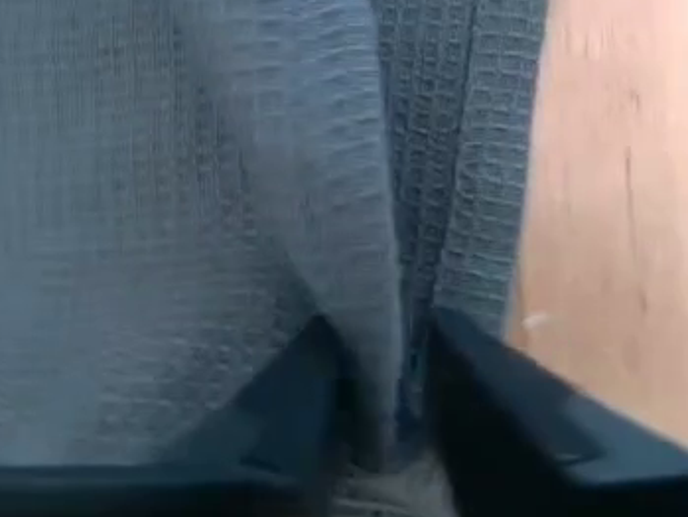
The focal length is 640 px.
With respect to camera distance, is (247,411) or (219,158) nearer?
(247,411)

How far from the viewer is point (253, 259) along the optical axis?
0.109 m

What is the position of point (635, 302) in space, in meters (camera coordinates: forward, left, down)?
(0.121, -0.054, 0.008)

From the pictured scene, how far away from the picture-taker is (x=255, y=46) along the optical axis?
0.099 m

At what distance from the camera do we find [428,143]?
0.109 metres

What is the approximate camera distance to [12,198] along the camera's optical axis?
0.116 meters

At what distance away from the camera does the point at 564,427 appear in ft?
0.223

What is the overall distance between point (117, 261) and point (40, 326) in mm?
20

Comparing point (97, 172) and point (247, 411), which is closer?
point (247, 411)

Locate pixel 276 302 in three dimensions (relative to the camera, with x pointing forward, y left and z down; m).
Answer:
(0.108, 0.011, 0.007)

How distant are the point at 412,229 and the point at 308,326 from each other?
2.4cm

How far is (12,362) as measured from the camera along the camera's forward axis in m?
0.117

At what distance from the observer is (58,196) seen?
115 mm

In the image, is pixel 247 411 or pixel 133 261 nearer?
pixel 247 411

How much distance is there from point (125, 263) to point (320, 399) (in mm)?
57

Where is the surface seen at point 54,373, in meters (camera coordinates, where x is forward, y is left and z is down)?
(0.117, 0.054, 0.021)

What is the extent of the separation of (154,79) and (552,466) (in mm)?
89

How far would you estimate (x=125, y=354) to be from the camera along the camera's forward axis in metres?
0.115

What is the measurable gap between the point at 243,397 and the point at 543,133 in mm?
82

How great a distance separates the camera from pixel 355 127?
9.9 centimetres
